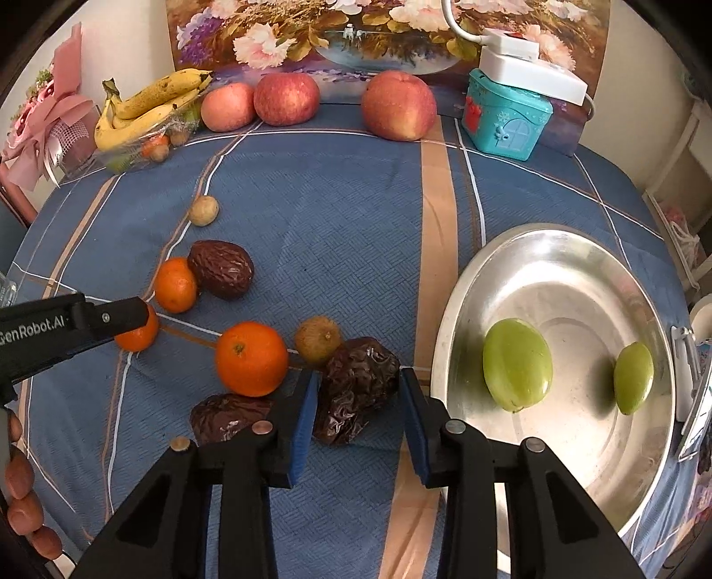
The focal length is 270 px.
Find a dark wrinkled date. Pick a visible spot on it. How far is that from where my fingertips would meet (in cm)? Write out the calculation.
Where the fingertips would meet: at (357, 381), depth ≈ 12.9 cm
Dark wrinkled date: at (359, 381), depth ≈ 11.6 cm
Ahead = object depth - fingertip depth = 11.6 - 12.9 = -1.3 cm
Right of the fingertips ≈ 0.1 cm
Down from the fingertips ≈ -0.4 cm
Straight-line distance = √(ahead² + right² + down²) = √((-1.3)² + 0.1² + (-0.4)²) = 1.4 cm
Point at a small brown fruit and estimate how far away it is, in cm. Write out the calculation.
Pixel: (317, 338)
Opposite edges: (303, 357), (331, 320)
Size in the image = √((331 - 303)² + (357 - 320)²) = 46 px
Physical size ≈ 2.4 cm
Distance from the camera = focal length × physical size / size in the image = 270 × 2.4 / 46 = 14.1 cm
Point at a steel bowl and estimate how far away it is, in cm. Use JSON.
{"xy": [547, 276], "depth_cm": 16.4}
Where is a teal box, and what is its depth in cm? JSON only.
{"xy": [505, 121], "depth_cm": 19.1}
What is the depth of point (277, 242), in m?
0.180
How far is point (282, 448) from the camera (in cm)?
7.0
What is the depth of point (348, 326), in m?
0.156
